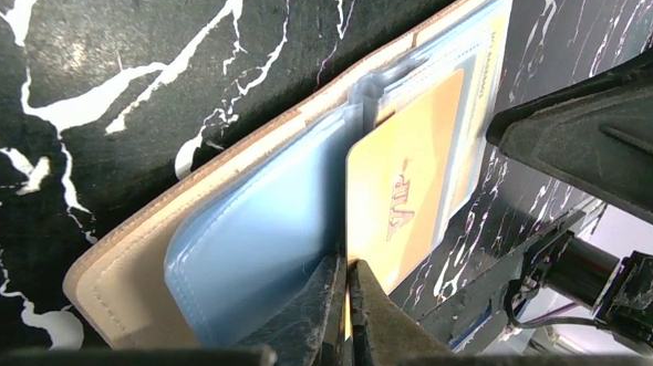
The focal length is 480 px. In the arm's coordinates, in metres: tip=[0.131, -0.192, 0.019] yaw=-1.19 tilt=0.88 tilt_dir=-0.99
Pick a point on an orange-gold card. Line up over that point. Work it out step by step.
Orange-gold card: pixel (398, 158)
Spot straight below the gripper: (325, 248)
Offset right in the image ≈ 0.021 m
Offset up in the image ≈ 0.029 m
Image right, in the arm's axes = (cos(yaw), sin(yaw)) = (cos(-1.19), sin(-1.19)) = (0.372, -0.928)
Image up, in the arm's axes = (-sin(yaw), cos(yaw)) = (0.928, 0.372)
Move = offset right × image right + offset up × image up = 0.021 × (0.372, -0.928) + 0.029 × (0.928, 0.372) = (0.035, -0.009) m
New position = tip + move = (0.131, -0.192) + (0.035, -0.009) = (0.166, -0.201) m
Distance to move = √(0.035² + (-0.009)²) = 0.036 m
Already lined up (within 0.02 m)? 0.036 ≥ 0.02, so no
